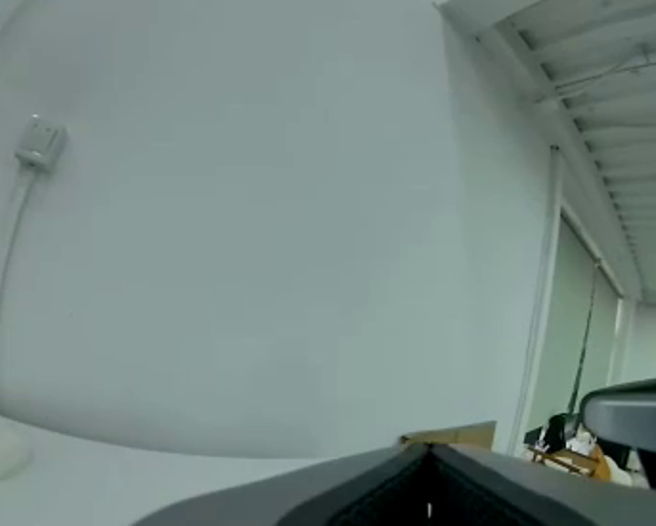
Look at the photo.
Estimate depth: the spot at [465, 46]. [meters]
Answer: It's 1.033 m away.
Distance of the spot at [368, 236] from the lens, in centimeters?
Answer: That's 80.8 cm.
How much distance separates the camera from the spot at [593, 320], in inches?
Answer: About 86.2 in.
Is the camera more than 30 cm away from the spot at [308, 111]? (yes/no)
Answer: Yes
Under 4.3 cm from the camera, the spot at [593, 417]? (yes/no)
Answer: No
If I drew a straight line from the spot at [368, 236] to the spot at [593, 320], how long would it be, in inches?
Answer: About 122.4 in.
